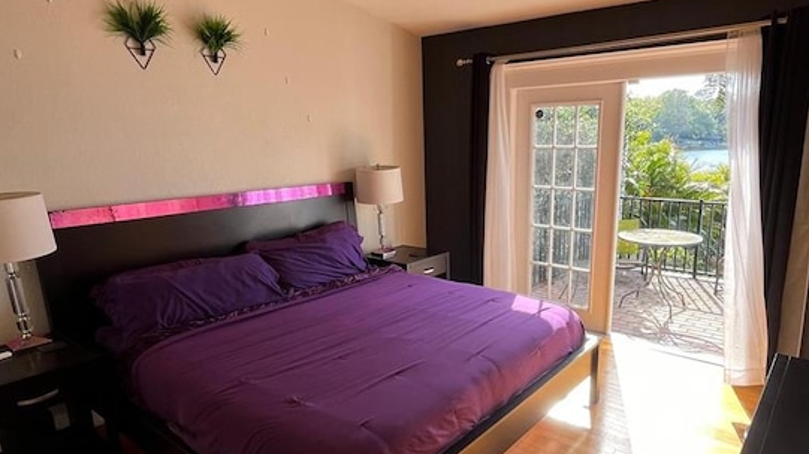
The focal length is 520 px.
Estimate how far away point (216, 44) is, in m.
2.94
